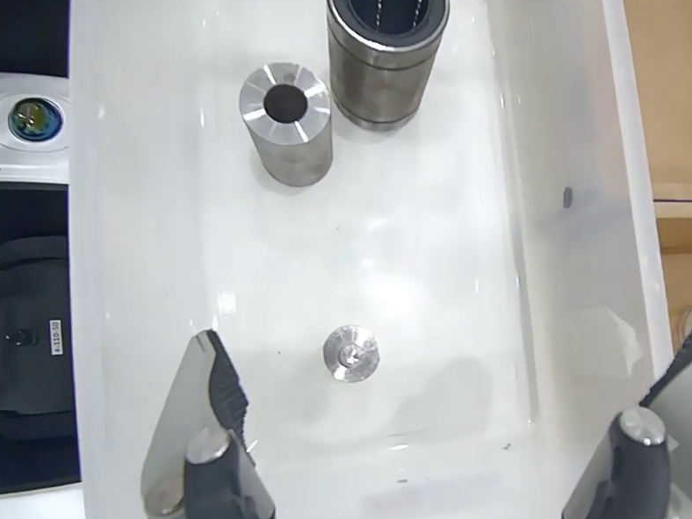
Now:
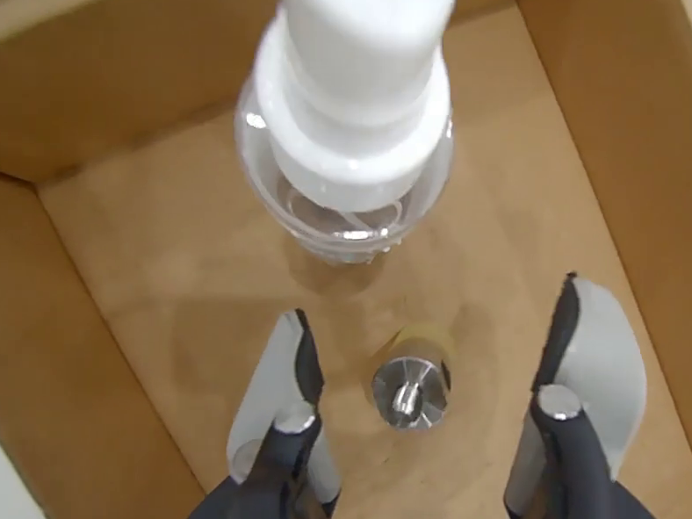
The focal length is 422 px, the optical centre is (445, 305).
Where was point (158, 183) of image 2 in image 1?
hidden
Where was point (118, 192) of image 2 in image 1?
hidden
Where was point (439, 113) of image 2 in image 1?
out of view
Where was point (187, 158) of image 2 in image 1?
hidden
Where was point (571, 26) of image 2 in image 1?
out of view
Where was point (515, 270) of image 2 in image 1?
out of view
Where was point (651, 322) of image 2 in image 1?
out of view
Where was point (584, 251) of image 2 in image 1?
out of view
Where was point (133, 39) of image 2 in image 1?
out of view
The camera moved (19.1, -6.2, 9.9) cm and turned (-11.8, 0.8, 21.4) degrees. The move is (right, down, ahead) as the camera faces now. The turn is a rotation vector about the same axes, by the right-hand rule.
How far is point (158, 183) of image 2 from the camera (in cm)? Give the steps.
In image 1: hidden, so can't triangulate
Depth by eye ≈ 15.0 cm
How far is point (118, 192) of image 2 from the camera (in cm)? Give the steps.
In image 1: hidden, so can't triangulate
Depth by eye ≈ 14.7 cm
